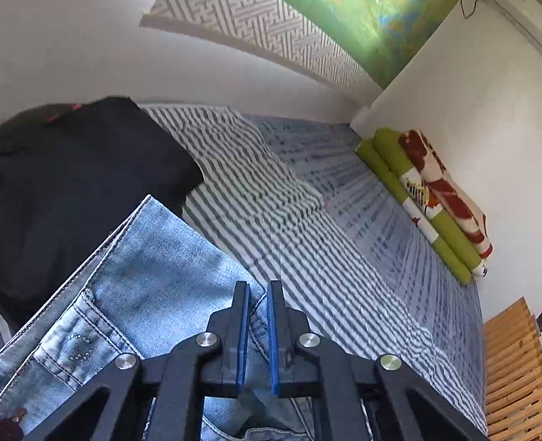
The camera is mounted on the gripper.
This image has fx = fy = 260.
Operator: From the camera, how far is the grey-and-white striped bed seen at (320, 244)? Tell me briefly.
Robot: It's 50.3 cm away.
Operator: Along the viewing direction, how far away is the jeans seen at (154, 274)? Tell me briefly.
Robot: The depth is 15.8 cm.
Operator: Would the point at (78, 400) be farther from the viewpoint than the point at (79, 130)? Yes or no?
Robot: no
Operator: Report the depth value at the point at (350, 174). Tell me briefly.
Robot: The camera is 86.8 cm from the point at (350, 174).
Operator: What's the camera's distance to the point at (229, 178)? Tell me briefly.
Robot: 47.4 cm or so.
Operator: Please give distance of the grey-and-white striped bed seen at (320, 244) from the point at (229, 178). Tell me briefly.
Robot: ~21.2 cm
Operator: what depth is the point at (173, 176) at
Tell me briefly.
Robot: The depth is 23.7 cm.
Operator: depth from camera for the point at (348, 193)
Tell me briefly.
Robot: About 75.1 cm from the camera.
